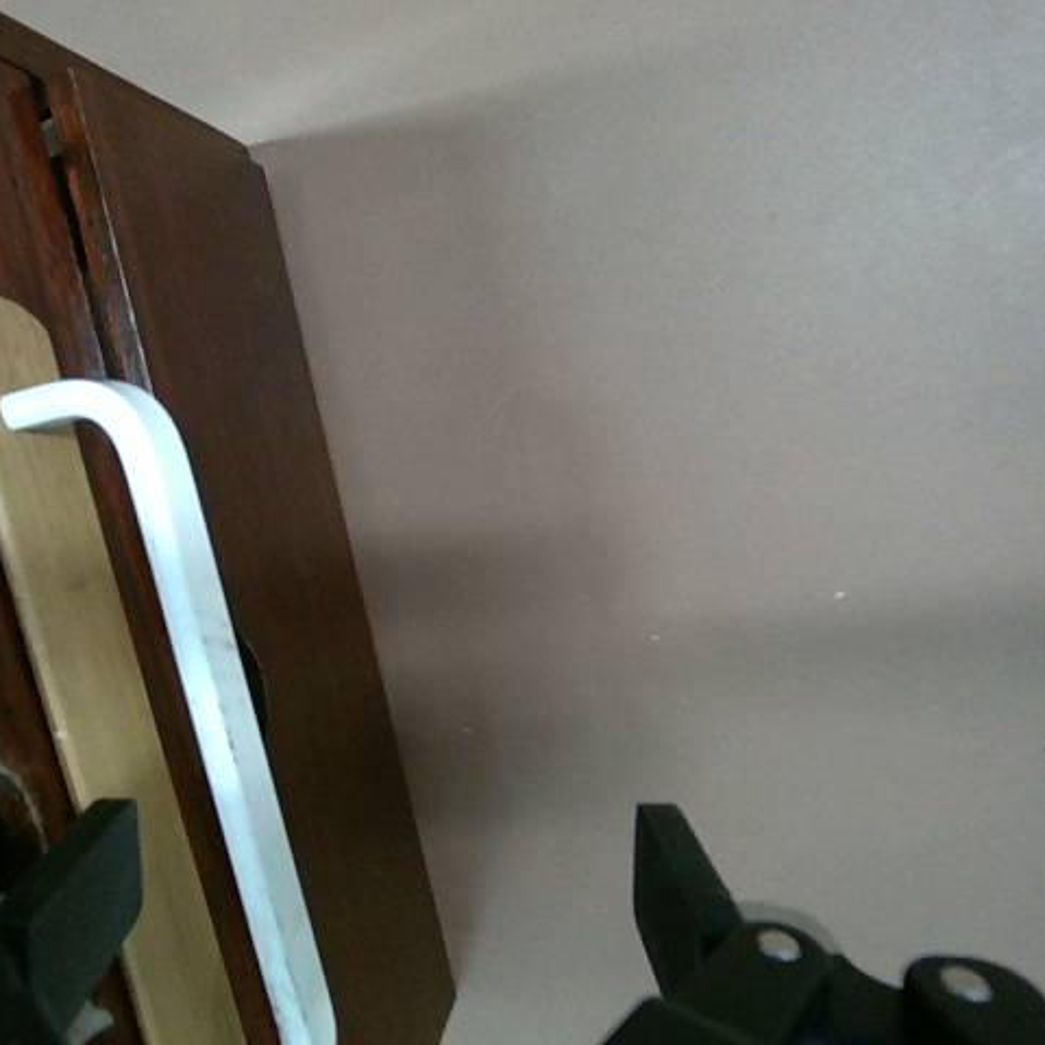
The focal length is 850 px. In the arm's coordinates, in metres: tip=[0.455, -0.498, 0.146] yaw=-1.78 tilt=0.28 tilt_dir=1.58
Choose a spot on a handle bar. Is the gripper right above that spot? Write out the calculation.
Handle bar: at (207, 654)
Where the gripper would land: (527, 635)
Error right in the picture ≈ -0.039 m
Error up in the picture ≈ 0.037 m, ignoring height (the point only appears below the landing spot because of the viewpoint)
Picture right, in the arm's axes = (cos(yaw), sin(yaw)) = (cos(-1.78), sin(-1.78)) = (-0.208, -0.978)
Picture up, in the arm's axes = (-sin(yaw), cos(yaw)) = (0.978, -0.208)
Move = error right × picture right + error up × picture up = -0.039 × (-0.208, -0.978) + 0.037 × (0.978, -0.208) = (0.044, 0.030) m
Goal = tip + move = (0.455, -0.498) + (0.044, 0.030) = (0.499, -0.468) m
Distance to move = √(0.044² + 0.030²) = 0.053 m
Lined up (within 0.02 m)? 0.053 ≥ 0.02, so no
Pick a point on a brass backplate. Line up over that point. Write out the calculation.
Brass backplate: at (85, 695)
Where the gripper would land: (527, 635)
Error right in the picture ≈ -0.067 m
Error up in the picture ≈ 0.027 m, ignoring height (the point only appears below the landing spot because of the viewpoint)
Picture right, in the arm's axes = (cos(yaw), sin(yaw)) = (cos(-1.78), sin(-1.78)) = (-0.208, -0.978)
Picture up, in the arm's axes = (-sin(yaw), cos(yaw)) = (0.978, -0.208)
Move = error right × picture right + error up × picture up = -0.067 × (-0.208, -0.978) + 0.027 × (0.978, -0.208) = (0.040, 0.060) m
Goal = tip + move = (0.455, -0.498) + (0.040, 0.060) = (0.495, -0.438) m
Distance to move = √(0.040² + 0.060²) = 0.072 m
Lined up before moving (within 0.02 m)? 0.072 ≥ 0.02, so no
